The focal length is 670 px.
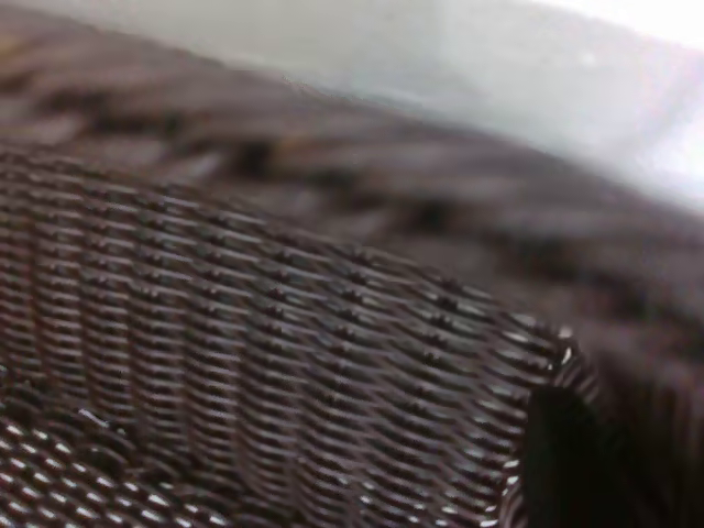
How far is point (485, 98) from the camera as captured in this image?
176 millimetres

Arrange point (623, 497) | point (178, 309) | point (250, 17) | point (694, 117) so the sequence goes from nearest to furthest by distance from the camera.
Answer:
point (623, 497), point (694, 117), point (250, 17), point (178, 309)

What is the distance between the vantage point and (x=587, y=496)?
8.8cm

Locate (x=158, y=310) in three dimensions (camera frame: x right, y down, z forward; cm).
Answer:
(-7.0, 1.6, 25.3)

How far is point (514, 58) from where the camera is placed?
17.1 centimetres

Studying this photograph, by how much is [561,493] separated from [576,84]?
0.11 metres

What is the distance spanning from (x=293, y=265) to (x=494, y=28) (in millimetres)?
98

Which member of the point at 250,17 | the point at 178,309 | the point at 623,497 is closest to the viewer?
the point at 623,497

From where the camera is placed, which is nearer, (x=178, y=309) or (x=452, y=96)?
(x=452, y=96)

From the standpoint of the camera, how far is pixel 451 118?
18.0 centimetres

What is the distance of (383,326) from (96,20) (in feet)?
0.43

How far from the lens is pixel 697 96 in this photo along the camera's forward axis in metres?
0.16

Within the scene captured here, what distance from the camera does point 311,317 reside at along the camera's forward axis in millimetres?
230

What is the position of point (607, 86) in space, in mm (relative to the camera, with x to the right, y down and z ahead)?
(64, -45, 165)

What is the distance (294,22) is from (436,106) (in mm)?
46

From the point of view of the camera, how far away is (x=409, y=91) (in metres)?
0.18

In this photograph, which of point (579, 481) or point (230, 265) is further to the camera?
point (230, 265)

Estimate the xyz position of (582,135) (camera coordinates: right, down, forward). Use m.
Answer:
(0.060, -0.034, 0.171)

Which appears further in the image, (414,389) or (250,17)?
(414,389)

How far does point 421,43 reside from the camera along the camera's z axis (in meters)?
0.18

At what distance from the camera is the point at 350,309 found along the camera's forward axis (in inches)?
8.79
